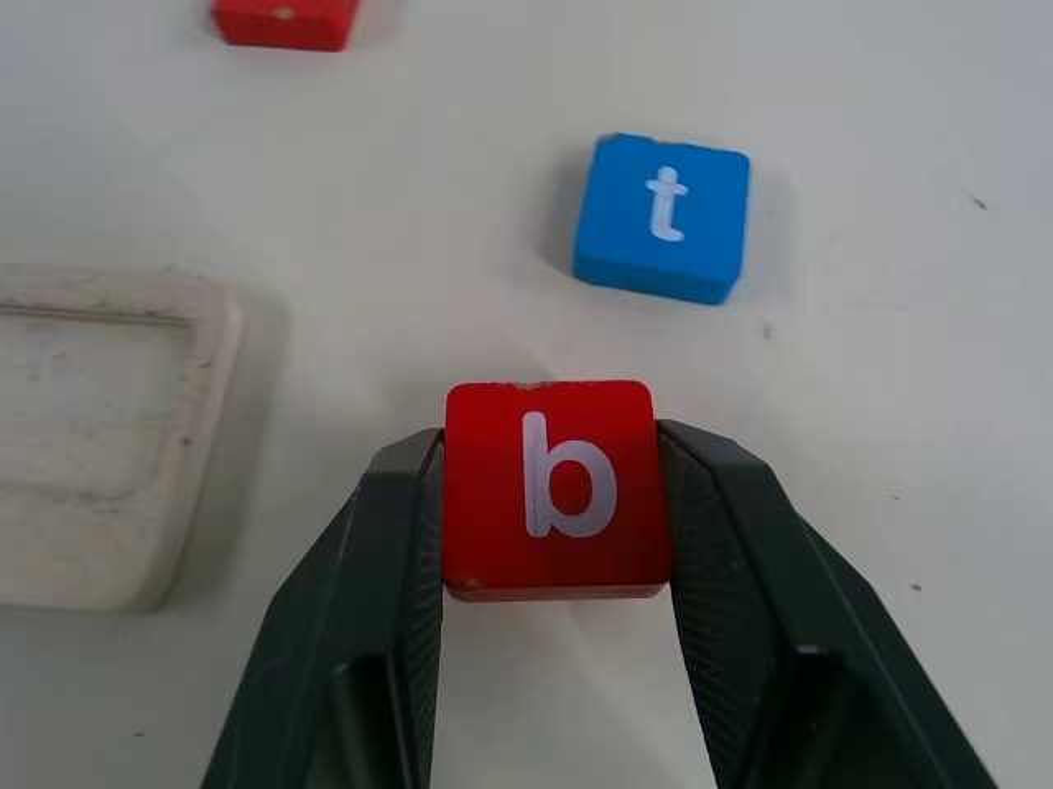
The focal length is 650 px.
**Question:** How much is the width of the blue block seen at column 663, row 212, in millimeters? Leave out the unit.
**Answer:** 32

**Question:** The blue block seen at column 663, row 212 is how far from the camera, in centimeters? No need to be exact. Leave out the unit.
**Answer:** 13

